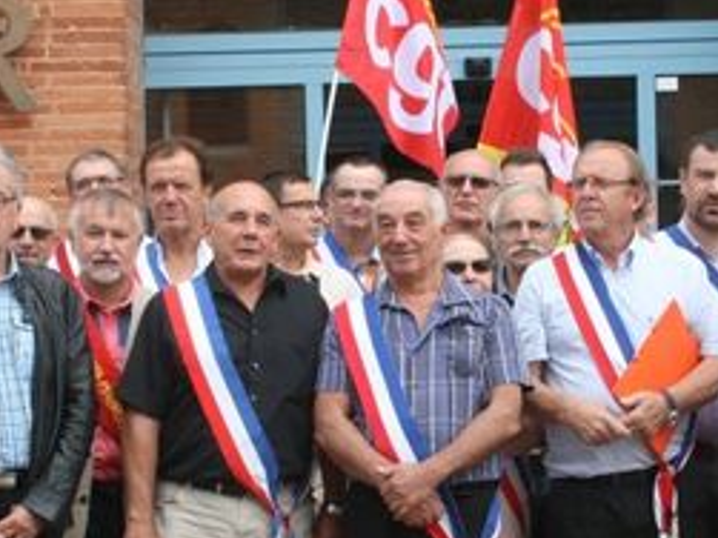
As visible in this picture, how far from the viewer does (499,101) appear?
9231 millimetres

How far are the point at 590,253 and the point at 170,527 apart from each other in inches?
63.0

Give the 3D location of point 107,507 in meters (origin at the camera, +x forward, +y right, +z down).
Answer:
(6.94, -0.81, 0.77)

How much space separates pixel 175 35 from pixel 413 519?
511 cm

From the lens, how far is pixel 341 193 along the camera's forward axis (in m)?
7.77

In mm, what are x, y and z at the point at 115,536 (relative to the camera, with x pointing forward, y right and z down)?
(6960, -788, 866)

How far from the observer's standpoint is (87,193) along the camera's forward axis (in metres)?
7.08

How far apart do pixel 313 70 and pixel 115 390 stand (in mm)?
4437

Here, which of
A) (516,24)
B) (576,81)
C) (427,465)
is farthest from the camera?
(576,81)

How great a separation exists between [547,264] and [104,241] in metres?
1.42

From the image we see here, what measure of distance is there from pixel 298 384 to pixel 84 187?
1428mm

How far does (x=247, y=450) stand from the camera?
6.48 meters

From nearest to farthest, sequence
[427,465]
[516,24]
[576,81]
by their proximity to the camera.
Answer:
[427,465] → [516,24] → [576,81]

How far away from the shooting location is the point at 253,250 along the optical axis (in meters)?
6.55

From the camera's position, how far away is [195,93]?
11011mm

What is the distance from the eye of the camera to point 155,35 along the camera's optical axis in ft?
36.1

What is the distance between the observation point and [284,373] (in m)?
6.56

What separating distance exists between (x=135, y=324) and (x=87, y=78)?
12.2 ft

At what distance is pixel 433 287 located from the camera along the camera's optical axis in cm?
662

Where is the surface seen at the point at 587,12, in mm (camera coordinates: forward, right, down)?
(11023, 1173, -1314)

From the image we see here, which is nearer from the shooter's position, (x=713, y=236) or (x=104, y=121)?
(x=713, y=236)

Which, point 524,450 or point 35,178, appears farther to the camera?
point 35,178

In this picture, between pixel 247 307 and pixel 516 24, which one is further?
pixel 516 24
